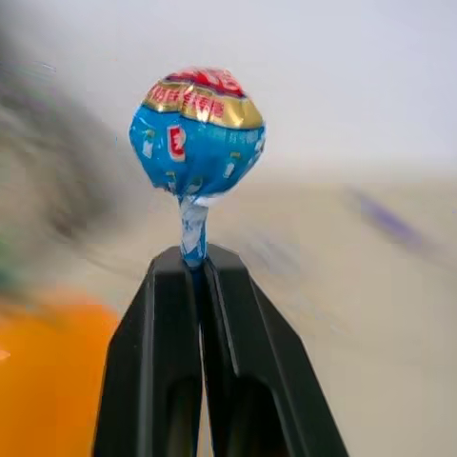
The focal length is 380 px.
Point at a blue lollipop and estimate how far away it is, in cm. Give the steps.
Position in the image: (197, 129)
Edge pixels: (153, 185), (265, 133)
Apparent span = √((265 − 153)² + (185 − 133)²) = 123 px
Actual span ≈ 2.8 cm
Distance from the camera = focal length × actual span / apparent span = 380 × 2.8 / 123 = 8.7 cm
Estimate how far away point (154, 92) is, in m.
0.089
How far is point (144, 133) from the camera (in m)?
0.086
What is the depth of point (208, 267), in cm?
8.4
